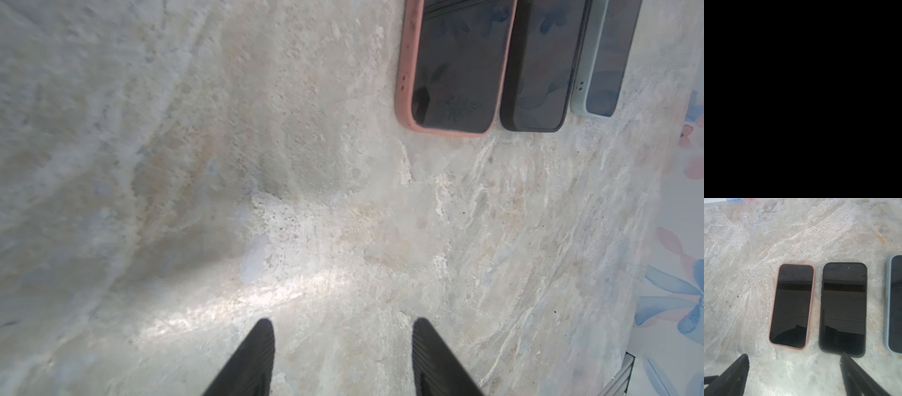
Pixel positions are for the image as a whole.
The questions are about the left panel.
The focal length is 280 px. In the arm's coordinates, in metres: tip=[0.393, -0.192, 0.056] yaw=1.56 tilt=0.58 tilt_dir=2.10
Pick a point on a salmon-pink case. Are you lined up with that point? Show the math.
Salmon-pink case: at (413, 22)
Where the gripper would land: (292, 272)
Gap right in the picture ≈ 0.060 m
Gap up in the picture ≈ 0.109 m
Picture right, in the arm's axes = (cos(yaw), sin(yaw)) = (cos(1.56), sin(1.56)) = (0.011, 1.000)
Picture up, in the arm's axes = (-sin(yaw), cos(yaw)) = (-1.000, 0.011)
Move = gap right × picture right + gap up × picture up = 0.060 × (0.011, 1.000) + 0.109 × (-1.000, 0.011) = (-0.108, 0.061) m
Target = tip + move = (0.393, -0.192) + (-0.108, 0.061) = (0.285, -0.131) m
Length of the move = √((-0.108)² + 0.061²) = 0.124 m
Lined up (within 0.02 m)? 0.124 ≥ 0.02, so no
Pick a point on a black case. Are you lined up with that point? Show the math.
Black case: at (525, 21)
Where the gripper would land: (292, 272)
Gap right in the picture ≈ 0.155 m
Gap up in the picture ≈ 0.124 m
Picture right, in the arm's axes = (cos(yaw), sin(yaw)) = (cos(1.56), sin(1.56)) = (0.011, 1.000)
Picture up, in the arm's axes = (-sin(yaw), cos(yaw)) = (-1.000, 0.011)
Move = gap right × picture right + gap up × picture up = 0.155 × (0.011, 1.000) + 0.124 × (-1.000, 0.011) = (-0.122, 0.156) m
Target = tip + move = (0.393, -0.192) + (-0.122, 0.156) = (0.271, -0.036) m
Length of the move = √((-0.122)² + 0.156²) = 0.198 m
Lined up (within 0.02 m)? 0.198 ≥ 0.02, so no
